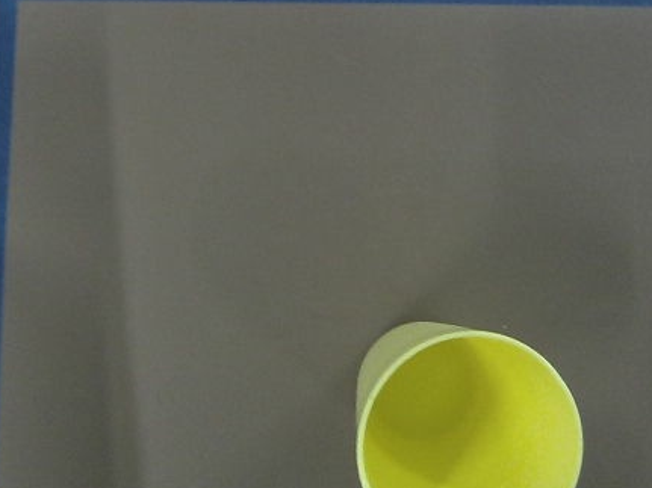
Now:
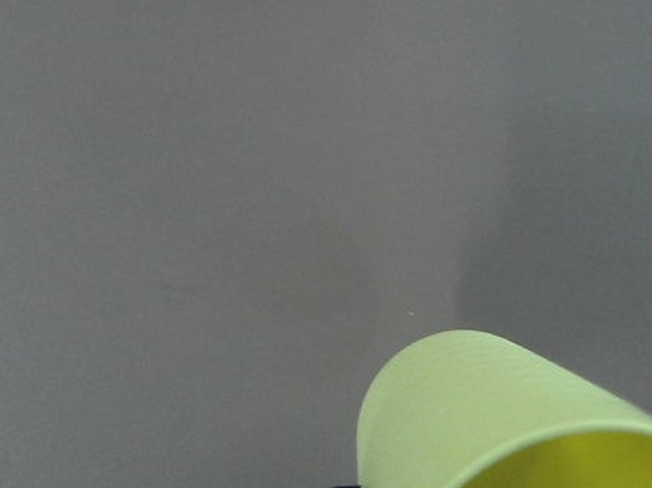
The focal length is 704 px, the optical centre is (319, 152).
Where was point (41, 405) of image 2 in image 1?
[227, 416]
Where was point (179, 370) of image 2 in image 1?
[327, 385]
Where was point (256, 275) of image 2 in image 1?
[381, 308]
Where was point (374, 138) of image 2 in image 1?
[463, 197]
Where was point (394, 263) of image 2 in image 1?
[485, 293]
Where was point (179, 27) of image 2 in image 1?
[310, 123]
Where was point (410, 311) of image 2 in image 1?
[501, 330]
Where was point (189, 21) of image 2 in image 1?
[317, 118]
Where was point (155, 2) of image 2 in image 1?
[291, 105]
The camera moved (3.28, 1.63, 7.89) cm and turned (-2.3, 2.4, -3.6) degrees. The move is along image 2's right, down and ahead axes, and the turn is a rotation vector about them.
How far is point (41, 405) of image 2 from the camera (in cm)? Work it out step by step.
Match in image 1: (227, 416)
Lens distortion: small
Corrected for the turn = (227, 416) rotated by (2.3, -2.4, 3.6) degrees = (183, 379)
Parallax in x = 183 - 41 = 142 px
Pixels from centre = 183 - 319 = -136 px
Depth = (focal length * move right - pixels from centre * move ahead) / parallax = (704 * 3.28 - (-136) * 7.89) / 142 = (2309.12 - (-1073.04)) / 142 = 3382.16 / 142 = 23.8 cm
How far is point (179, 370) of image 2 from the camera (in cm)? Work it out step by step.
Match in image 1: (327, 385)
Lens distortion: small
Corrected for the turn = (327, 385) rotated by (2.3, -2.4, 3.6) degrees = (284, 353)
Parallax in x = 284 - 179 = 105 px
Pixels from centre = 284 - 319 = -35 px
Depth = (focal length * move right - pixels from centre * move ahead) / parallax = (704 * 3.28 - (-35) * 7.89) / 105 = (2309.12 - (-276.15)) / 105 = 2585.27 / 105 = 24.6 cm
